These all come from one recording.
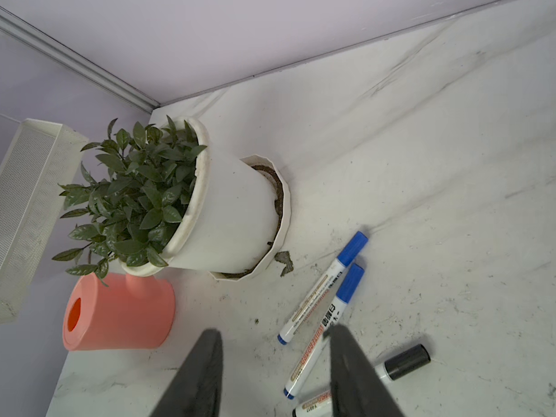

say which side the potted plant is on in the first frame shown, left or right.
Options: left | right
left

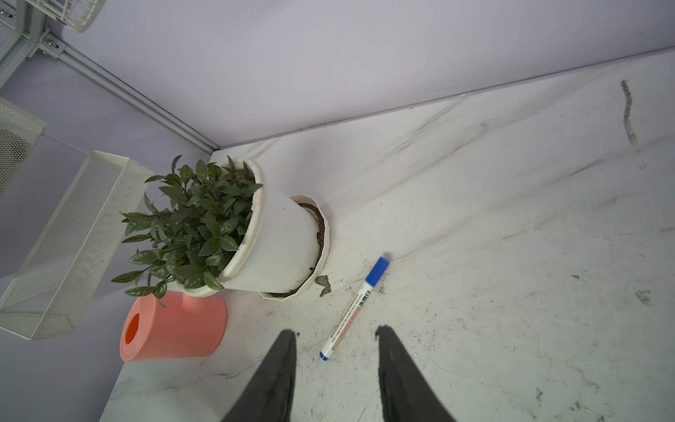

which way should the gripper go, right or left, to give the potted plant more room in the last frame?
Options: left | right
right

